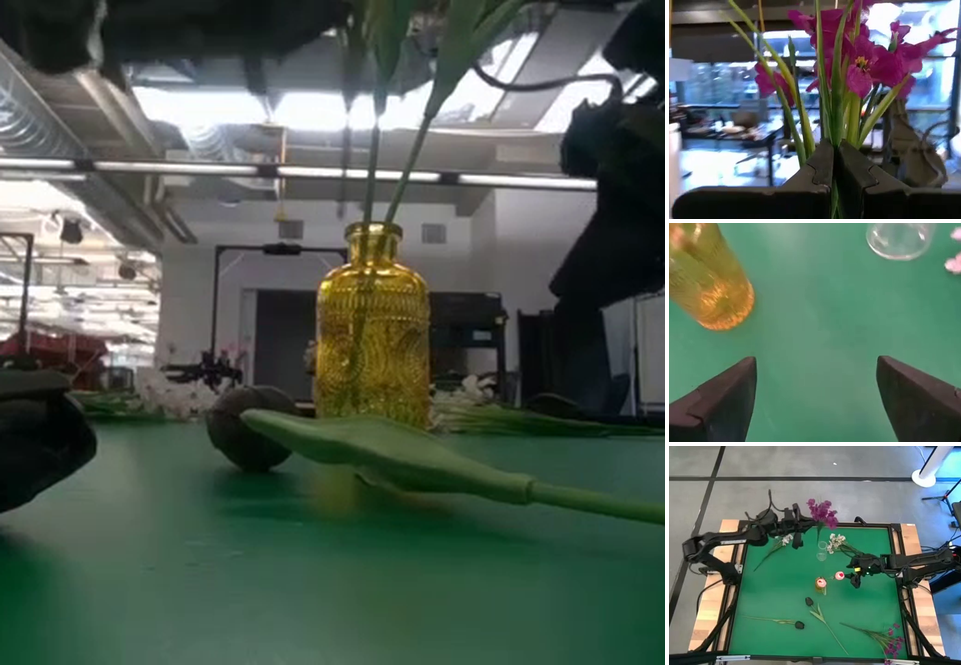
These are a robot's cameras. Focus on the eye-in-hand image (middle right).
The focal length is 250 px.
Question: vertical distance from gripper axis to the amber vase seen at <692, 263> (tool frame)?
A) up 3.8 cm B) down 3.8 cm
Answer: A) up 3.8 cm

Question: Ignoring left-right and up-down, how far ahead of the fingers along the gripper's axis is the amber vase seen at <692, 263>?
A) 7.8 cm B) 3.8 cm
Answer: A) 7.8 cm

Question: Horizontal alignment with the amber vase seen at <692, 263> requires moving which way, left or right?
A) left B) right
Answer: A) left

